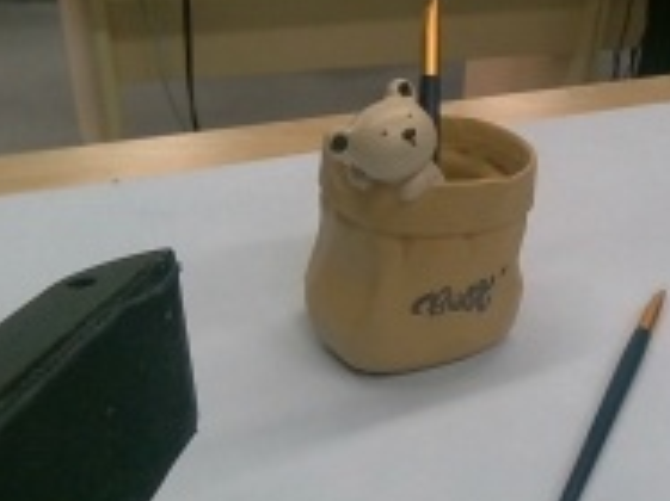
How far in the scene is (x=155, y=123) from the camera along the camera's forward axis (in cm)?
243.5

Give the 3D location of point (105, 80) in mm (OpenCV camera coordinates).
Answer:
(-428, -328, 1618)

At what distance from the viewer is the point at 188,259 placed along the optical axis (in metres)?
0.361

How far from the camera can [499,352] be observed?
0.301 metres

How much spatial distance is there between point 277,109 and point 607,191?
210.8 centimetres

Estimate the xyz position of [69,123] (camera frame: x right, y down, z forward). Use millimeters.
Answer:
(-721, -355, 2365)

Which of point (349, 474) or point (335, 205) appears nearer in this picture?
point (349, 474)

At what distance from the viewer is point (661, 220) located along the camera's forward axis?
39.8cm

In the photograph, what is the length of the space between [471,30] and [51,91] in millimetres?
1405

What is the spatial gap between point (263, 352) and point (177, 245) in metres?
0.091

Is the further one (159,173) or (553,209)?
(159,173)

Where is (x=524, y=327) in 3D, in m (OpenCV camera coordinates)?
(0.079, 0.032, 0.315)

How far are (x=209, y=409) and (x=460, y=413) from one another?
8.6 centimetres

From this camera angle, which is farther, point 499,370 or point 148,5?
point 148,5

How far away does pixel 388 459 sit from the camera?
25.3 centimetres

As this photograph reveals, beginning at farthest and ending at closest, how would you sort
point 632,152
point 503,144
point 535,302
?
point 632,152
point 535,302
point 503,144

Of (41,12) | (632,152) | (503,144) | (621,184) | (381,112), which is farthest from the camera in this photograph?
(41,12)

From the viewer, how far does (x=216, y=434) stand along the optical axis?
0.872 ft

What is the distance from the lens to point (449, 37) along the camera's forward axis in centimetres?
180.6

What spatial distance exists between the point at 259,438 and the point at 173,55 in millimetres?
1457

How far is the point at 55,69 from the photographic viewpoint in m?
2.784

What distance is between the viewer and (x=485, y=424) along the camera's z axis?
266 mm

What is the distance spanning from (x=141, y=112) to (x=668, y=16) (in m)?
1.526
